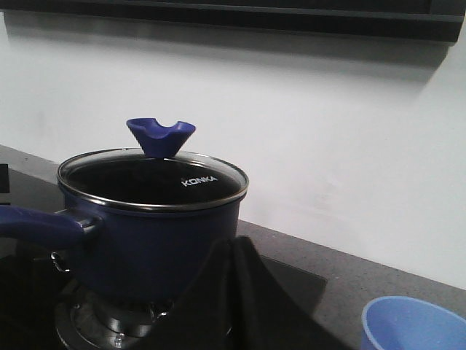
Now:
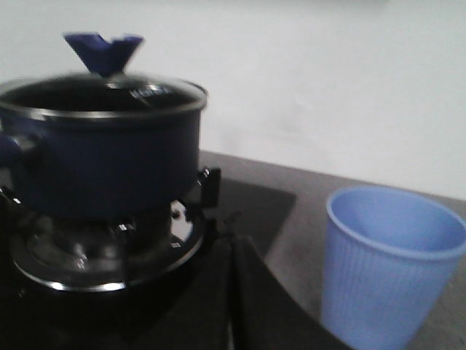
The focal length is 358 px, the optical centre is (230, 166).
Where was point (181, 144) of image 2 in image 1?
[222, 232]
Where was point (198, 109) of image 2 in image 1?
[239, 198]
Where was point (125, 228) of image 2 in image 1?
[163, 312]
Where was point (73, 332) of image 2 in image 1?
out of view
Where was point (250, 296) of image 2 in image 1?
on the gripper
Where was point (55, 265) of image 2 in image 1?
[92, 338]
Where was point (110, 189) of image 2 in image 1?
[154, 273]
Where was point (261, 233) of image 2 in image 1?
hidden
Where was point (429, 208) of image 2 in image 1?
[463, 324]
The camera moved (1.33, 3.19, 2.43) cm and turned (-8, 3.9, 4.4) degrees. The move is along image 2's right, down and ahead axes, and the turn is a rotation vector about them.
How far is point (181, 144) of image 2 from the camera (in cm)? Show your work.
Match in image 1: (222, 232)
Lens distortion: small
Corrected for the turn = (222, 232) rotated by (8, -3.9, -4.4) degrees = (201, 183)
Parallax in y = 183 - 144 = 39 px
Pixels from centre = 183 - 166 = 17 px
Depth = (focal length × move down - pixels from centre × move ahead) / parallax = (358 × 3.19 - 17 × 2.43) / 39 = (1142.02 - 41.31) / 39 = 1100.71 / 39 = 28.2 cm
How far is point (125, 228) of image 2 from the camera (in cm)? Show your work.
Match in image 1: (163, 312)
Lens distortion: small
Corrected for the turn = (163, 312) rotated by (8, -3.9, -4.4) degrees = (150, 263)
Parallax in y = 263 - 228 = 35 px
Pixels from centre = 263 - 166 = 97 px
Depth = (focal length × move down - pixels from centre × move ahead) / parallax = (358 × 3.19 - 97 × 2.43) / 35 = (1142.02 - 235.71) / 35 = 906.31 / 35 = 25.9 cm
